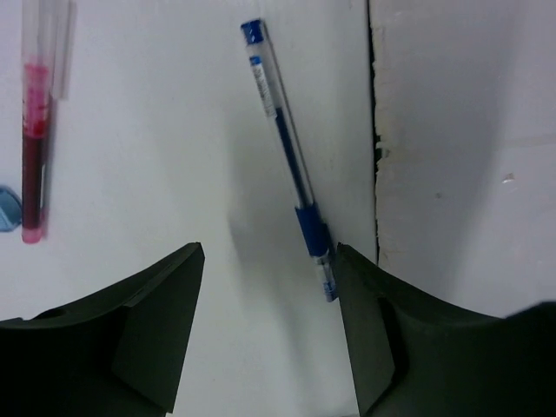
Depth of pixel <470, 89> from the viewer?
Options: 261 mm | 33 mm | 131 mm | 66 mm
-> 131 mm
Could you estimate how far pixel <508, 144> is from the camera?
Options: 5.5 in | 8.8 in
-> 5.5 in
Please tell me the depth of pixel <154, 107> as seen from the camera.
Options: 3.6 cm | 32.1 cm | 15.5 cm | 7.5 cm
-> 15.5 cm
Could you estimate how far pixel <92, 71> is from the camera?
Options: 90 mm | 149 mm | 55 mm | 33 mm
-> 149 mm
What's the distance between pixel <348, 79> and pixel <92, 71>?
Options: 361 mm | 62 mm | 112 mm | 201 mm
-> 112 mm
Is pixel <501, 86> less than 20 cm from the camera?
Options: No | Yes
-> Yes
